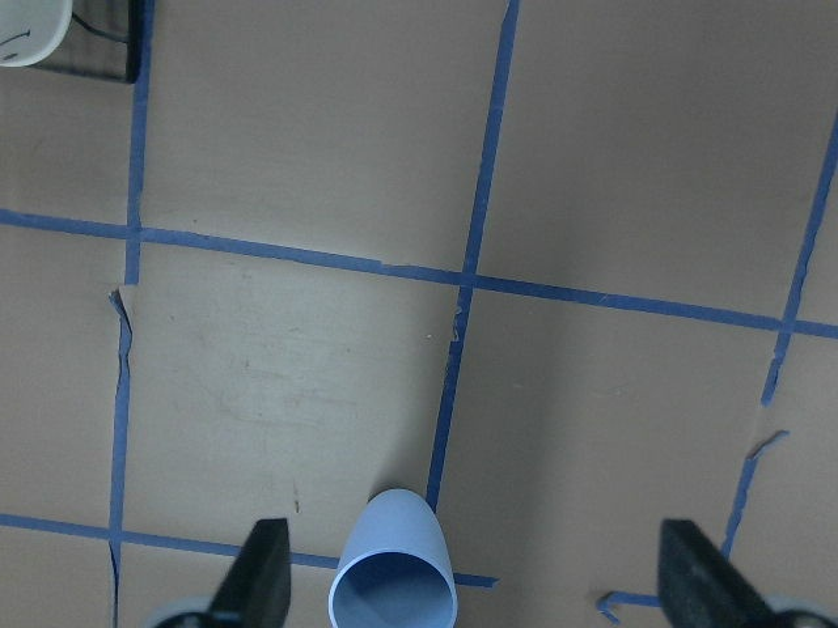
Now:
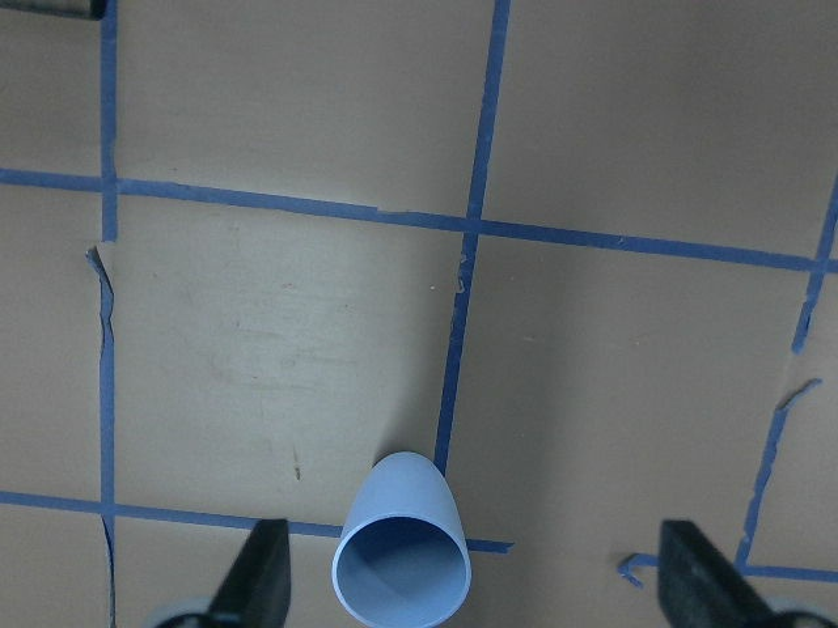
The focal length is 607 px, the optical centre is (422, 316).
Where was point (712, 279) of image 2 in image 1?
[688, 335]
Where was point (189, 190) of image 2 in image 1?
[207, 240]
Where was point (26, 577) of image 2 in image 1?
[33, 599]
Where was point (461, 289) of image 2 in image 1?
[456, 338]
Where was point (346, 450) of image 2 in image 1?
[343, 485]
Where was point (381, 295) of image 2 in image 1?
[382, 341]
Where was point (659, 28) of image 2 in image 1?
[641, 108]
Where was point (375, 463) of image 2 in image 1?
[370, 499]
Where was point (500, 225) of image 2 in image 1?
[494, 281]
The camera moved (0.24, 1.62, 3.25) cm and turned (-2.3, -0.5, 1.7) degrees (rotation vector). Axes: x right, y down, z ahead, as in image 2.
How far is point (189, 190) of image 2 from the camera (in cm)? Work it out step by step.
In image 1: (207, 240)
Lens distortion: small
With the camera's turn undone = (207, 240) rotated by (2.3, 0.5, -1.7) degrees = (209, 222)
Parallax in y = 222 − 190 = 32 px
Pixels from centre = 222 − 316 = -94 px
Depth = (focal length × move down − pixels from centre × move ahead) ÷ parallax = (607 × 1.62 − (-94) × 3.25) ÷ 32 = (983.34 − (-305.5)) ÷ 32 = 1288.84 ÷ 32 = 40.3 cm
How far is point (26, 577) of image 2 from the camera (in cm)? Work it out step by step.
In image 1: (33, 599)
Lens distortion: small
With the camera's turn undone = (33, 599) rotated by (2.3, 0.5, -1.7) degrees = (55, 579)
Parallax in x = 55 − 26 = 29 px
Pixels from centre = 55 − 422 = -367 px
Depth = (focal length × move right − pixels from centre × move ahead) ÷ parallax = (607 × 0.24 − (-367) × 3.25) ÷ 29 = (145.68 − (-1192.75)) ÷ 29 = 1338.43 ÷ 29 = 46.2 cm
